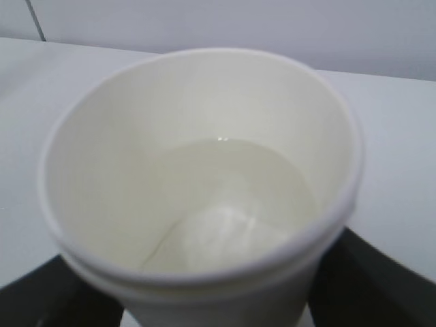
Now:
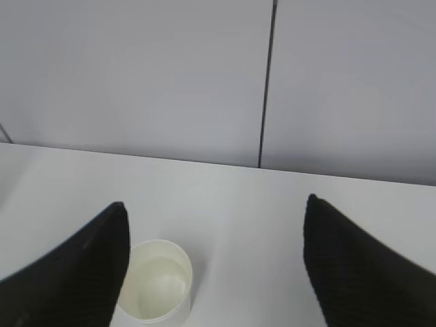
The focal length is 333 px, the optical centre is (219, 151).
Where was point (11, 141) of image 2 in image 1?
[44, 39]
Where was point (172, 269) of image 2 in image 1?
[241, 206]
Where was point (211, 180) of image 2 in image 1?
[341, 91]
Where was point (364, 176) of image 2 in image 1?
out of view
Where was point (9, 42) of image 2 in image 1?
out of view
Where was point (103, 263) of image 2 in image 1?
on the gripper
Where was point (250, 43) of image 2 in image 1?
out of view
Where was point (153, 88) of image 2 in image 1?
out of view
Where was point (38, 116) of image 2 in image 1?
out of view
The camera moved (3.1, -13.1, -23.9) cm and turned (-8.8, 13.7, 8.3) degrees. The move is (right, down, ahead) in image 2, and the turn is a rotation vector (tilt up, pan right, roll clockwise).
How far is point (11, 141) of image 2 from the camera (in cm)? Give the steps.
Match in image 1: (44, 39)
Lens distortion: small
Without the rotation = (44, 39) rotated by (8.8, -13.7, -8.3) degrees = (-117, -9)
Disparity in y = -9 − 141 = -150 px
Pixels from centre = -9 − 151 = -160 px
Depth = (focal length × move down − pixels from centre × move ahead) ÷ disparity = (333 × (-13.1) − (-160) × (-23.9)) ÷ (-150) = (-4362.3 − 3824) ÷ (-150) = -8186.3 ÷ (-150) = 54.6 cm
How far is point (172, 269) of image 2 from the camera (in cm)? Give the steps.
Match in image 1: (241, 206)
Lens distortion: small
Without the rotation = (241, 206) rotated by (8.8, -13.7, -8.3) degrees = (165, 157)
Disparity in y = 157 − 269 = -112 px
Pixels from centre = 157 − 151 = 6 px
Depth = (focal length × move down − pixels from centre × move ahead) ÷ disparity = (333 × (-13.1) − 6 × (-23.9)) ÷ (-112) = (-4362.3 − (-143.4)) ÷ (-112) = -4218.9 ÷ (-112) = 37.7 cm
